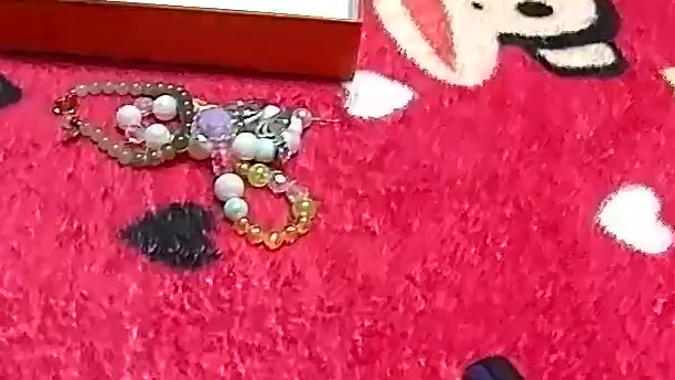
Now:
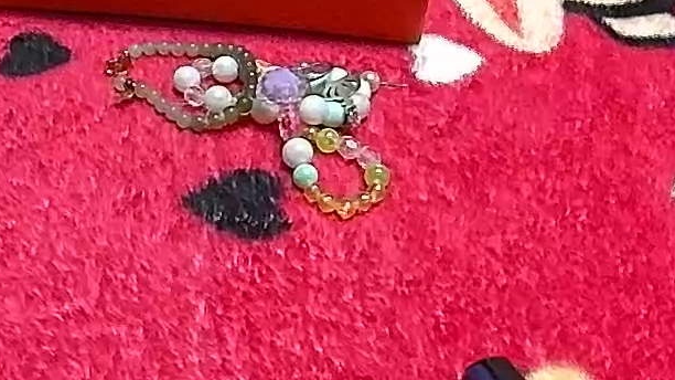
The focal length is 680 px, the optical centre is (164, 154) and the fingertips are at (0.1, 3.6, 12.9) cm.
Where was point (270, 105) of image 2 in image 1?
[204, 142]
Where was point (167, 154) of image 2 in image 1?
[108, 189]
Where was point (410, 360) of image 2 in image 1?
out of view
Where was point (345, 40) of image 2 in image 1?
[283, 77]
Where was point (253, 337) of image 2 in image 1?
[181, 359]
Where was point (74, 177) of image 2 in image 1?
[21, 211]
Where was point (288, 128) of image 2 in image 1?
[220, 164]
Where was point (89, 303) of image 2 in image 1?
[32, 328]
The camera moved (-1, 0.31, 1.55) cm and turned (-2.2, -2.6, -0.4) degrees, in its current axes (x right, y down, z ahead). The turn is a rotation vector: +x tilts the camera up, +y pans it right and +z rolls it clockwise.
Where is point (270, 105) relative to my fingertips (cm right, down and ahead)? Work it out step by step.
Match in image 1: (204, 142)
Lens distortion: small
With the camera's turn undone = (204, 142) rotated by (2.2, 2.6, 0.4) degrees = (235, 116)
Disparity in x = 235 - 270 = -35 px
Pixels from centre = 235 - 164 = 71 px
Depth = (focal length · move right - pixels from centre · move ahead) / disparity = (680 · (-1) - 71 · 1.55) / (-35) = (-680 - 110.05) / (-35) = -790.05 / (-35) = 22.6 cm
Right of the camera = (x - centre x) · depth / focal length = (270 - 164) · 22.6 / 680 = 3.5 cm
Down from the camera = (y - centre y) · depth / focal length = (105 - 154) · 22.6 / 680 = -1.6 cm
From the fingertips = (right, down, depth) - fingertips = (3.5, -1.6, 22.6) - (0.1, 3.6, 12.9) = (3.4, -5.2, 9.7) cm
Between the fingers? no
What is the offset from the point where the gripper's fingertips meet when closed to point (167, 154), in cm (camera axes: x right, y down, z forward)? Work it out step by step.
Match in image 1: (108, 189)
Lens distortion: small
With the camera's turn undone = (108, 189) rotated by (2.2, 2.6, 0.4) degrees = (139, 163)
Disparity in x = 139 - 167 = -28 px
Pixels from centre = 139 - 164 = -25 px
Depth = (focal length · move right - pixels from centre · move ahead) / disparity = (680 · (-1) - (-25) · 1.55) / (-28) = (-680 - (-38.75)) / (-28) = -641.25 / (-28) = 22.9 cm
Right of the camera = (x - centre x) · depth / focal length = (167 - 164) · 22.9 / 680 = 0.1 cm
Down from the camera = (y - centre y) · depth / focal length = (154 - 154) · 22.9 / 680 = 0.0 cm
From the fingertips = (right, down, depth) - fingertips = (0.1, 0.0, 22.9) - (0.1, 3.6, 12.9) = (0.0, -3.6, 10.0) cm
Between the fingers? no
